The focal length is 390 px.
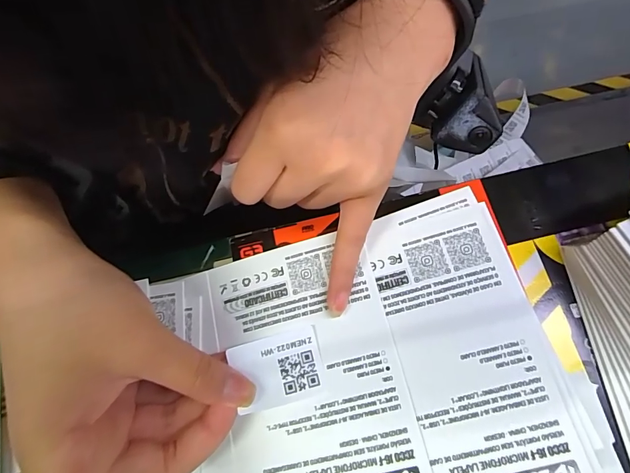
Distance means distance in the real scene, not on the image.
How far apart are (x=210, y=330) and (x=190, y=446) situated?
5.2cm

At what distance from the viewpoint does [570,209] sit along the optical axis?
0.718 ft

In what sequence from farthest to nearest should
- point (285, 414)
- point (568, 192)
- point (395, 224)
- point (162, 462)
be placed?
point (568, 192)
point (395, 224)
point (285, 414)
point (162, 462)

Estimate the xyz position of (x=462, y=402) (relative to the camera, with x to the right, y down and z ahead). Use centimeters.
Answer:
(6.0, 6.8, 15.9)

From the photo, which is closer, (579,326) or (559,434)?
(559,434)

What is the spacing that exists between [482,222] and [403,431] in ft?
0.322

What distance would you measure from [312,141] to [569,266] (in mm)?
151

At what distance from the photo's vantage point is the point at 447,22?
17.9 centimetres

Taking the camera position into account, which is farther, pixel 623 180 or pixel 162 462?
pixel 623 180

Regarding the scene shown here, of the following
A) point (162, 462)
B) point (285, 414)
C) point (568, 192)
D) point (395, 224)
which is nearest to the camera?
point (162, 462)

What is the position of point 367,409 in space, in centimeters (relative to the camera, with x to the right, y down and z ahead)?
(2.2, 7.3, 16.4)

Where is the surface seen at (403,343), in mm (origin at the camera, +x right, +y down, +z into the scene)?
(39, 47, 171)

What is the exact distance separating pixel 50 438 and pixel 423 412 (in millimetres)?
133

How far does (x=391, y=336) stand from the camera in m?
0.172

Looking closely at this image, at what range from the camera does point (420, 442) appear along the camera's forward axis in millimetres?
156

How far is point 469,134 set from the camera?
202 millimetres

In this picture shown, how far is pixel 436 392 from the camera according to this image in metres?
0.162

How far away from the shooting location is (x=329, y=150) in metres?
0.149

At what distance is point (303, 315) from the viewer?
0.596 ft

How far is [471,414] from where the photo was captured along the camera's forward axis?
15.7cm

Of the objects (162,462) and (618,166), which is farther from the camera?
(618,166)

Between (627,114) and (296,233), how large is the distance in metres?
1.505

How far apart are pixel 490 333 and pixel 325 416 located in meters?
0.078
